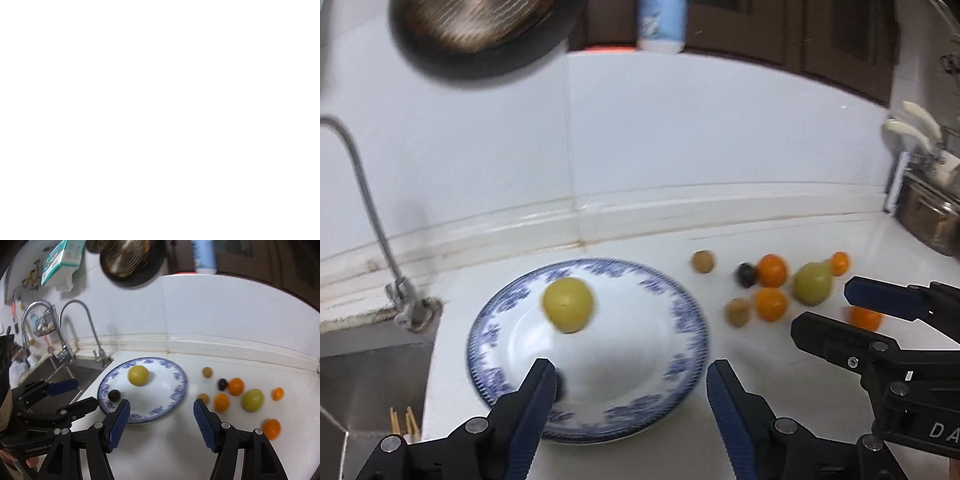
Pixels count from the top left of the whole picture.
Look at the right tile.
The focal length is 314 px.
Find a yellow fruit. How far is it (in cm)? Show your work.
Position in the image: (567, 304)
Endpoints: (553, 282), (586, 326)
Apparent size = sqrt((586 - 553)**2 + (326 - 282)**2) = 55 px
Actual size ~ 5.0 cm
Depth = focal length * actual size / apparent size = 314 * 5.0 / 55 = 28.5 cm
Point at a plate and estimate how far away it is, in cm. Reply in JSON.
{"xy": [688, 327], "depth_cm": 28.1}
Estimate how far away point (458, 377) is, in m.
0.244
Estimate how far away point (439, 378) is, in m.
0.241
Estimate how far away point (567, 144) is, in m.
0.342
